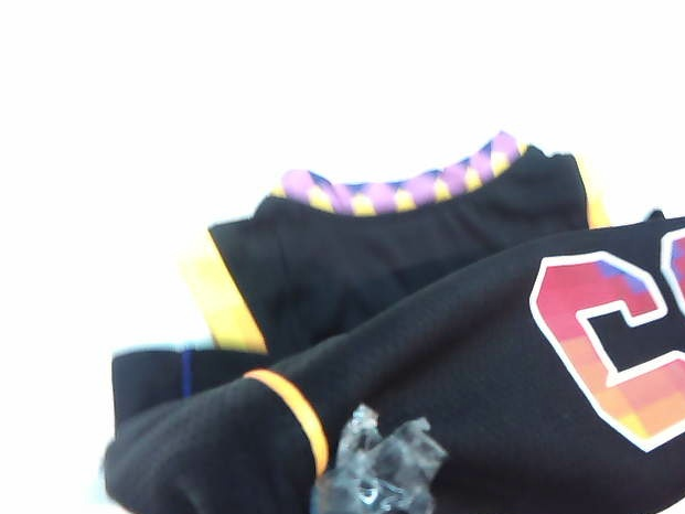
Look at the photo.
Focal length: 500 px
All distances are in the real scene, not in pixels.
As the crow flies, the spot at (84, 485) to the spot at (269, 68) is 9.5 inches.
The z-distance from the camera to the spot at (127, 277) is 9.8 inches.
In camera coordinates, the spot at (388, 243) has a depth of 11.6 inches.
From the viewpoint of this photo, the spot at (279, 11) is 12.6 inches away.
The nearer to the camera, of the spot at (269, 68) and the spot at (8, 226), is the spot at (8, 226).
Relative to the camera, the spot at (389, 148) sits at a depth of 12.7 inches.
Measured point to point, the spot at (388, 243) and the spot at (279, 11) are 6.4 inches apart.
